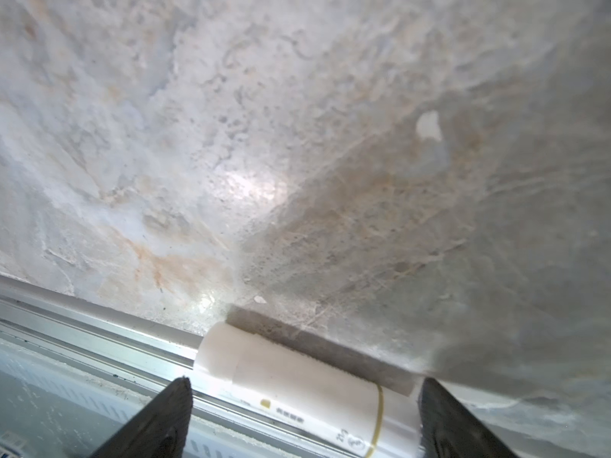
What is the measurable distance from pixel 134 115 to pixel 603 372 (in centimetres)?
16.7

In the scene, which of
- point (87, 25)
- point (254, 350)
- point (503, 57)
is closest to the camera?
point (503, 57)

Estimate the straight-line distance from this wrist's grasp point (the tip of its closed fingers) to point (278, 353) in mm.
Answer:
18

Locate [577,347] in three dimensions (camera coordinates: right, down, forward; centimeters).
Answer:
(8.3, 3.4, 7.8)

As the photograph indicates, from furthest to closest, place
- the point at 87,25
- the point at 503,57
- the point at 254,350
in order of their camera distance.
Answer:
1. the point at 254,350
2. the point at 87,25
3. the point at 503,57

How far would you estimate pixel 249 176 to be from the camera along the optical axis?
84mm

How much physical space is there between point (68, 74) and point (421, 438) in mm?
167

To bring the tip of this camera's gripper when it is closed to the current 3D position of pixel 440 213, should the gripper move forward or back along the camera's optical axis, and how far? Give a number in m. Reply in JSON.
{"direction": "back", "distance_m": 0.018}

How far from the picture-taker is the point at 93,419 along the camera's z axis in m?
0.232

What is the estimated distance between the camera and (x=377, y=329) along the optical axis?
97 mm

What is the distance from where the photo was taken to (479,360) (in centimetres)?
9.0

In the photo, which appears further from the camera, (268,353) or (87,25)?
(268,353)

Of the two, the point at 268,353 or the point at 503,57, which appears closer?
the point at 503,57

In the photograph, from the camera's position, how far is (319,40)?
64 millimetres

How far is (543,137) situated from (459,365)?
7.4 centimetres

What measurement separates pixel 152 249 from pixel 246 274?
0.045 m

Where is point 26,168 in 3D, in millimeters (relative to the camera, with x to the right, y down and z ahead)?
(-122, -25, 111)

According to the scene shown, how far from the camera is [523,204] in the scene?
0.219 ft

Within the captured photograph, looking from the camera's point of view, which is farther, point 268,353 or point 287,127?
point 268,353

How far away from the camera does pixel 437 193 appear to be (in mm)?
71

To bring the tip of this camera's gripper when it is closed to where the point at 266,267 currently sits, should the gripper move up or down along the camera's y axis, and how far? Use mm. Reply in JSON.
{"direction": "up", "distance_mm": 42}

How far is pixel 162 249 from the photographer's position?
0.110 meters

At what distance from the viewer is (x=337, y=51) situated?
0.210ft

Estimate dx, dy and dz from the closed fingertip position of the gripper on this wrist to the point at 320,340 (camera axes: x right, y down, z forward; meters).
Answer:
(0.010, -0.012, 0.017)

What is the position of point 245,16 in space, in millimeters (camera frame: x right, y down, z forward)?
(-15, -48, 66)

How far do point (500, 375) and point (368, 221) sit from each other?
2.85 inches

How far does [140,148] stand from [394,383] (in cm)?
13.1
